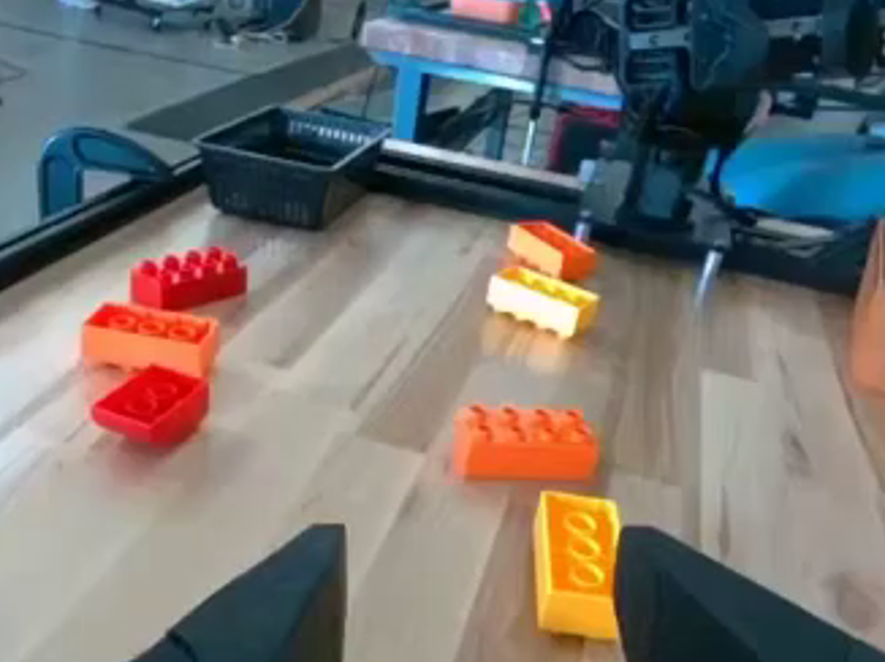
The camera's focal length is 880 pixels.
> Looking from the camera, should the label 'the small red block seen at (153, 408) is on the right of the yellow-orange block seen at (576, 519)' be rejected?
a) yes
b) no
a)
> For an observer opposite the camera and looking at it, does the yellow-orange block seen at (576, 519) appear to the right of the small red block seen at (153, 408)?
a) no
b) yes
a)
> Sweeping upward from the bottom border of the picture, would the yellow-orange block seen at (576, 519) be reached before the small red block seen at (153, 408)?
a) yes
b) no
a)
